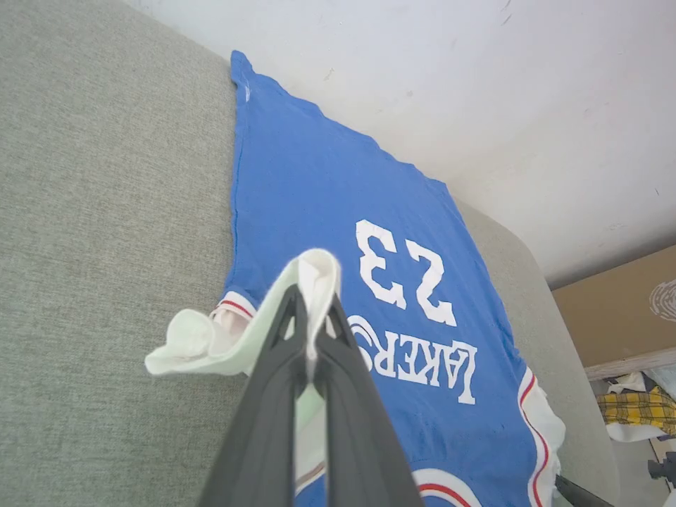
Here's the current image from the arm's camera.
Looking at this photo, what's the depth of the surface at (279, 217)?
25.7 cm
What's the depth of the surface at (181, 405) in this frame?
17.1 cm
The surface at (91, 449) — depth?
14.2 cm
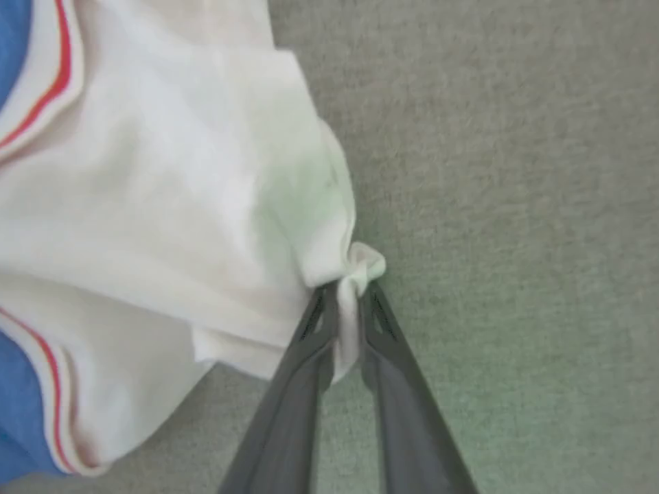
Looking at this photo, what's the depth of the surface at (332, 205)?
8.7 cm
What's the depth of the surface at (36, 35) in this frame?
9.3 cm
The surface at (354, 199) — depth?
9.2 cm
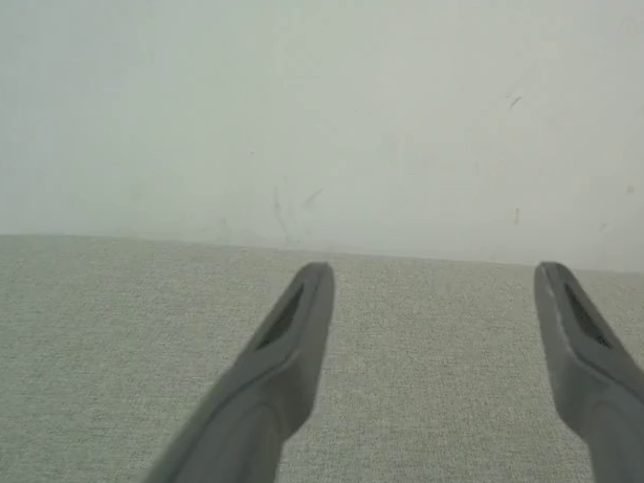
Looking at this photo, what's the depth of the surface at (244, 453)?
7.2 cm
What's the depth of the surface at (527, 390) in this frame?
28.1 cm
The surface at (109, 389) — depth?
30.1 cm
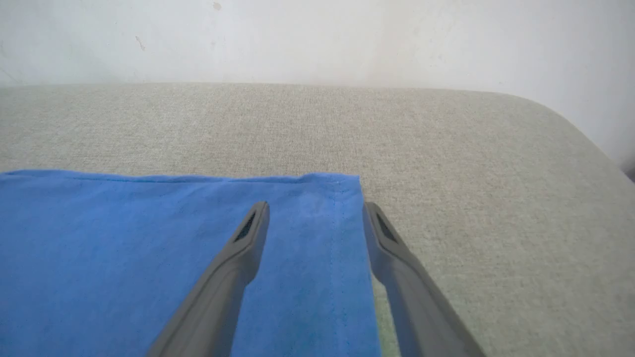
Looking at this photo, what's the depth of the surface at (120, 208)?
14.2 cm
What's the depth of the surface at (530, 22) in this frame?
32.0 cm
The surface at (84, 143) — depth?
18.3 cm
